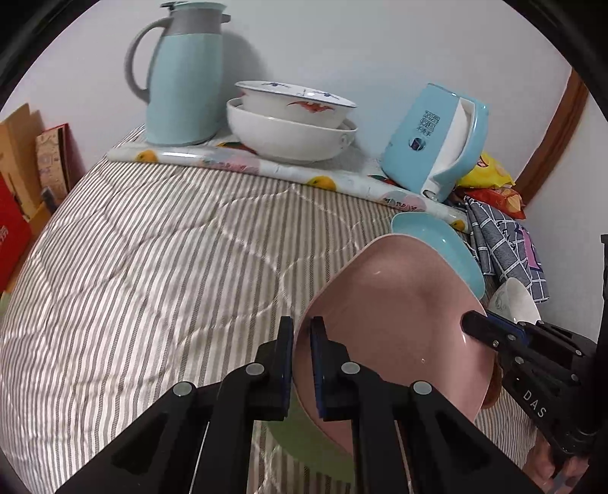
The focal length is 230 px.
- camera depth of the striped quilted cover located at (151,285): 17.4 centimeters
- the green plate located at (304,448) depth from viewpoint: 12.9 centimeters
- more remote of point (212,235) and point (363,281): point (212,235)
